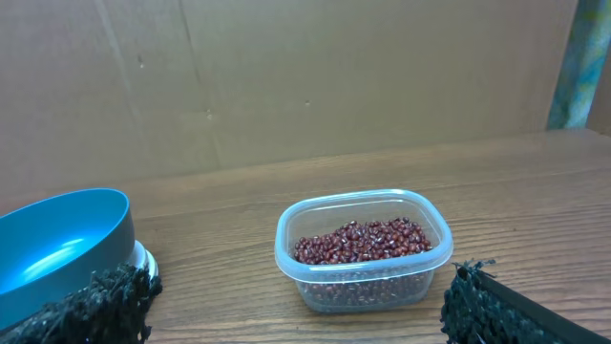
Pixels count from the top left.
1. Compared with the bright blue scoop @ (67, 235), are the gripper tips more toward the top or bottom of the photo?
The gripper tips are closer to the bottom edge than the bright blue scoop @ (67, 235).
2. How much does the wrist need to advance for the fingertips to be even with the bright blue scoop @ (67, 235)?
About 233 millimeters, forward only.
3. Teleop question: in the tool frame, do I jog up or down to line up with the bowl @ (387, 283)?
For pointing at the bowl @ (387, 283), the required vertical shift in the gripper's own frame is down.
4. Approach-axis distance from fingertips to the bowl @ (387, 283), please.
128 millimeters in the pointing direction.
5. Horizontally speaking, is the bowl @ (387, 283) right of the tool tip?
Yes.
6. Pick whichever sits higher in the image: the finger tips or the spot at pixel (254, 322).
The finger tips are higher in the image.
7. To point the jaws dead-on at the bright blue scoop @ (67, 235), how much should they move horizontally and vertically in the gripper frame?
It's 288 millimeters to the left and 156 millimeters down.
